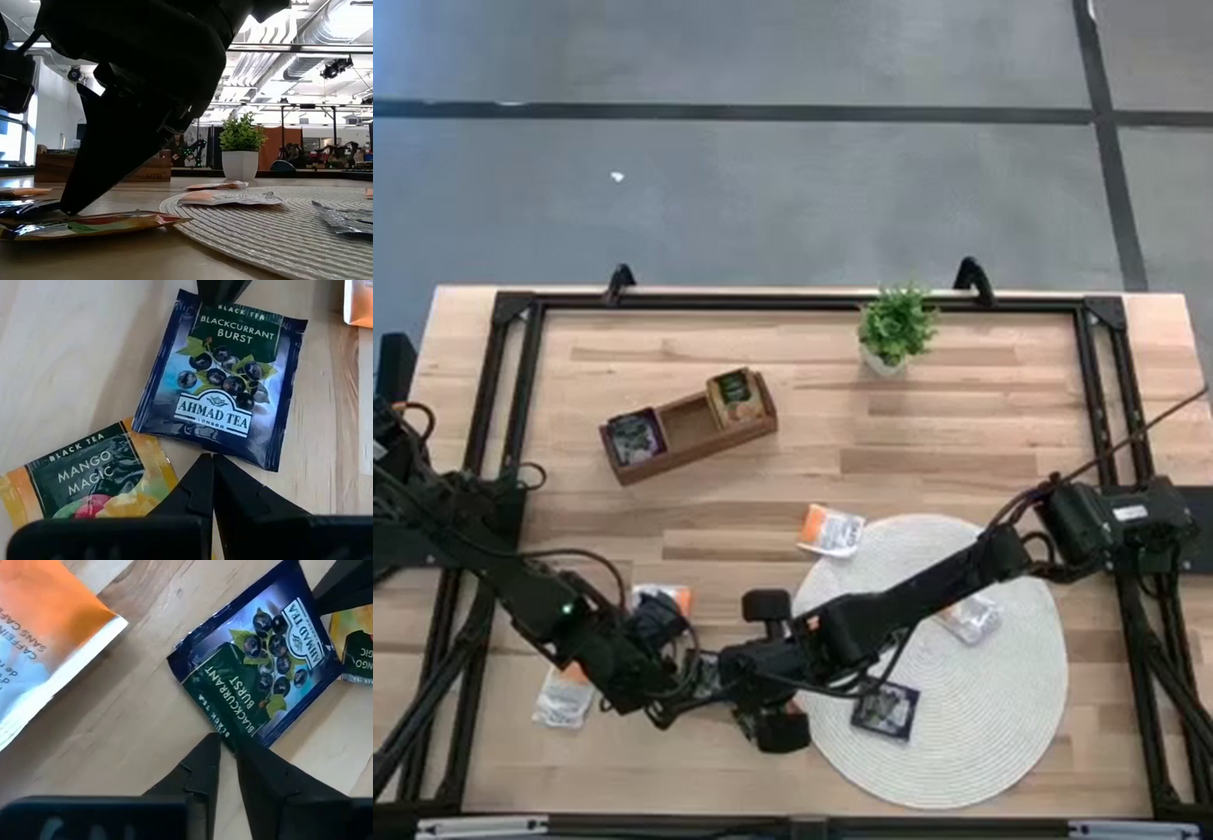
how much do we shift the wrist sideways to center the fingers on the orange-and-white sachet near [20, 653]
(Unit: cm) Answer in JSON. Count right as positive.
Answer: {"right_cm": -6.1}
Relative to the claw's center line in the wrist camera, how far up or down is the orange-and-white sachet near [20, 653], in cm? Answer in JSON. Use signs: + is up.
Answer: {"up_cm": 4.5}
